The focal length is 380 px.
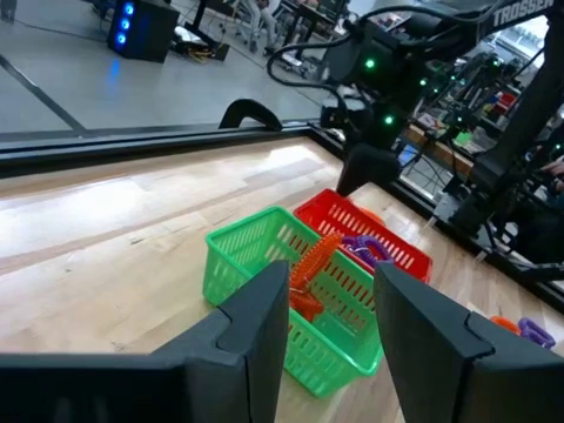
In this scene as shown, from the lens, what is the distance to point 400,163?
45.4cm

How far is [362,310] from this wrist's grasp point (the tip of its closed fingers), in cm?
25.4

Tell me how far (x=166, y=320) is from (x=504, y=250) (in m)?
0.66

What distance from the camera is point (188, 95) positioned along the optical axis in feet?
9.81

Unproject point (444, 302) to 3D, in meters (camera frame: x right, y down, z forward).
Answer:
(0.034, 0.019, 0.076)

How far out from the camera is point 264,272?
0.10 meters

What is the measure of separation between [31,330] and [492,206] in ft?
2.26

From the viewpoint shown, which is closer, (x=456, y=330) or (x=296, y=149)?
(x=456, y=330)

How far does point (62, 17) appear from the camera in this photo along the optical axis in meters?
3.18

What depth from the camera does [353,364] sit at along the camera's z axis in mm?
243

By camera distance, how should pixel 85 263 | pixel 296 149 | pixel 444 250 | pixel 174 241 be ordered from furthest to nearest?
pixel 296 149
pixel 444 250
pixel 174 241
pixel 85 263

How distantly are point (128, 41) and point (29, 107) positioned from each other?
4.156 ft

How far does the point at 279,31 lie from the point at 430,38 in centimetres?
385.4

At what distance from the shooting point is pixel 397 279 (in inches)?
3.60

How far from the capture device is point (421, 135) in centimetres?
163.0

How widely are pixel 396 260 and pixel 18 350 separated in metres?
0.35

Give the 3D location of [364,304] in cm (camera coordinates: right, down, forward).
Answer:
(7.6, 8.6, 34.3)

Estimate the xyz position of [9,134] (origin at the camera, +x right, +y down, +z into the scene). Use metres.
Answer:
(-1.177, -0.334, 1.712)

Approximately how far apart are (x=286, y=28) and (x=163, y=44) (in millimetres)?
1339

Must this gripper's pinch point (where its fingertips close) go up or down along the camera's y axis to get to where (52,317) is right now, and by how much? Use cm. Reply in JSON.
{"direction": "down", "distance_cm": 4.6}

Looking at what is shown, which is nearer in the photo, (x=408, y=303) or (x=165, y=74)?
(x=408, y=303)

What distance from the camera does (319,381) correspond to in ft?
0.87

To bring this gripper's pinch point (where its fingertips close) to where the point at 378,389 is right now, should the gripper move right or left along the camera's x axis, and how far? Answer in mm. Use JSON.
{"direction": "right", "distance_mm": 65}

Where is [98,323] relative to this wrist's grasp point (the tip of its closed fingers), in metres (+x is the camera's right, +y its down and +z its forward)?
(-0.136, 0.053, 0.145)

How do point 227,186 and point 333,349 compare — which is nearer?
point 333,349

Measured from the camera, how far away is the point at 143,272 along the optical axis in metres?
0.31

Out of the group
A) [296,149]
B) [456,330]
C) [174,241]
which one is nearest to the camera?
[456,330]
